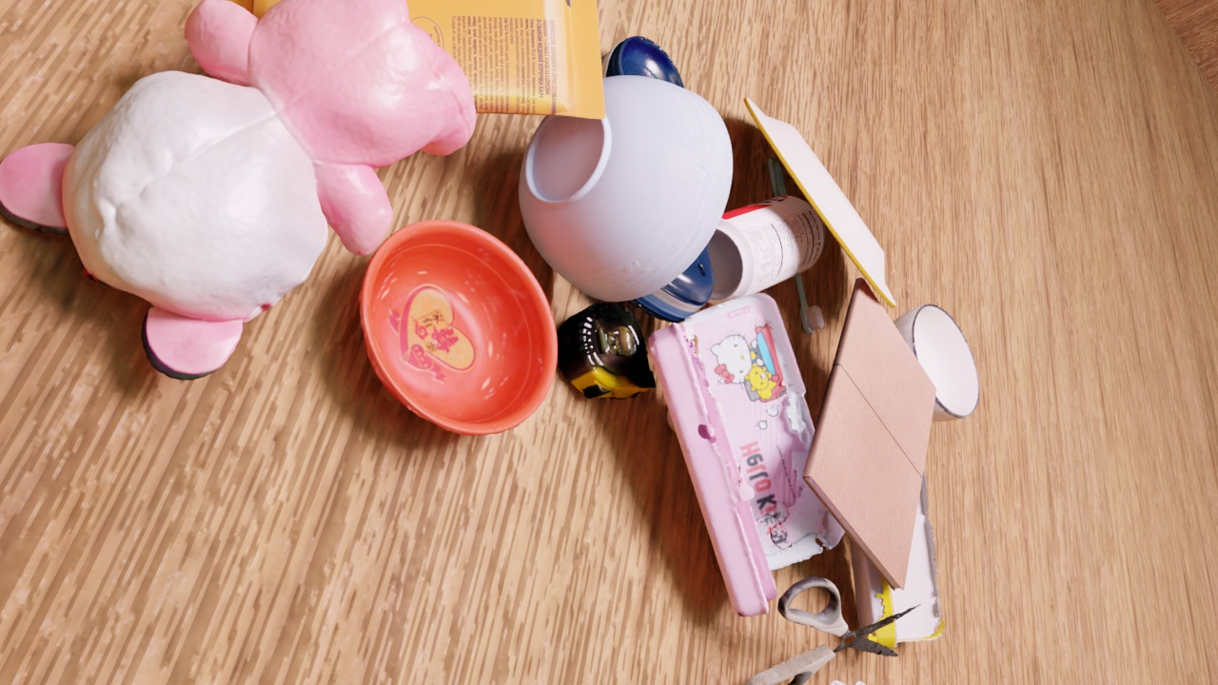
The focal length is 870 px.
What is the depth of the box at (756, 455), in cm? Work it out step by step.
Edges: (671, 324), (767, 612)
Real size ≈ 20.9 cm
Size in the image = √((767 - 671)² + (612 - 324)²) = 304 px
Depth = focal length × real size / size in the image = 870 × 20.9 / 304 = 59.8 cm
